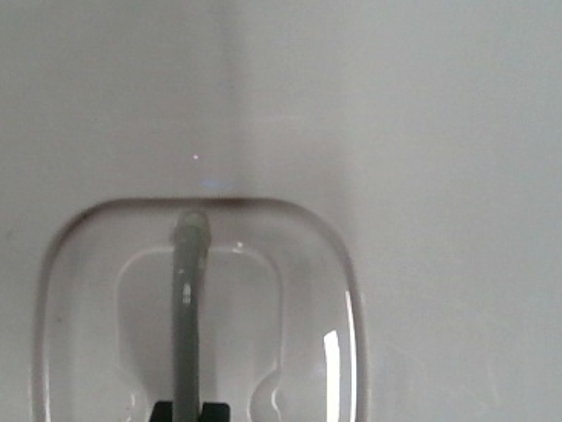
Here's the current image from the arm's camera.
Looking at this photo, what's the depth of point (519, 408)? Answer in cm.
19.9 centimetres

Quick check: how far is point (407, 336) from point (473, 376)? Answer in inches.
1.0 inches

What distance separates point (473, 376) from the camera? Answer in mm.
197 millimetres

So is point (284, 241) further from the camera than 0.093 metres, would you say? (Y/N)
Y

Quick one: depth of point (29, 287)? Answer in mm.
184 millimetres

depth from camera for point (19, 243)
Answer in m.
0.182 metres

